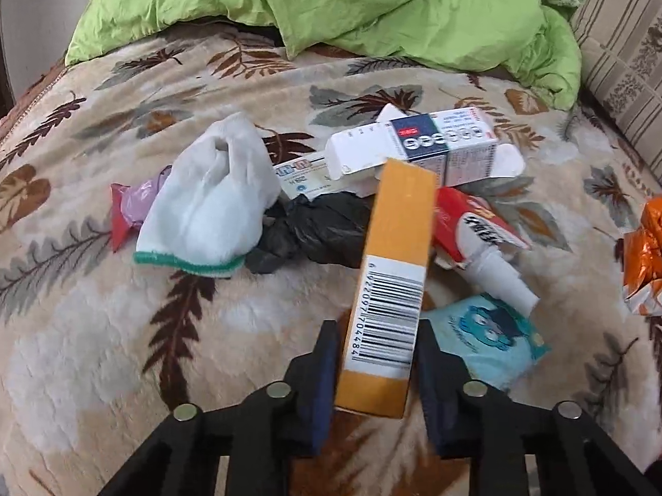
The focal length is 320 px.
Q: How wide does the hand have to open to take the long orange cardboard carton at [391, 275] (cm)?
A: About 2.4 centimeters.
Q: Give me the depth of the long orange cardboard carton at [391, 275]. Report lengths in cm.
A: 11.3 centimeters, roughly.
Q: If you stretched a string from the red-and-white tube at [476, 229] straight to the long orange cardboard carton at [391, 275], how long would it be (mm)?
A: Best guess: 90 millimeters.
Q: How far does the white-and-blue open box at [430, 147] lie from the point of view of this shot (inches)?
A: I'd estimate 7.4 inches.
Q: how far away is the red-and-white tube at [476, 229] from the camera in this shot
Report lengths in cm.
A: Depth: 18.2 centimeters.
